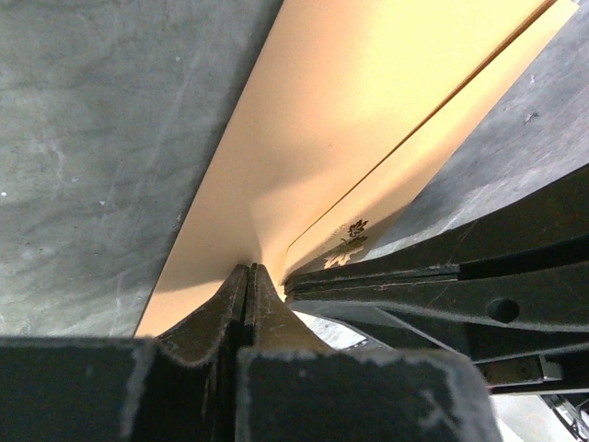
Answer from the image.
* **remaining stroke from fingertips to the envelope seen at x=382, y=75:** 21 millimeters
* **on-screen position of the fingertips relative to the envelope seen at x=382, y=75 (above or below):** below
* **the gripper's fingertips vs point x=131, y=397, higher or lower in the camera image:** higher
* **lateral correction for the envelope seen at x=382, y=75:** right
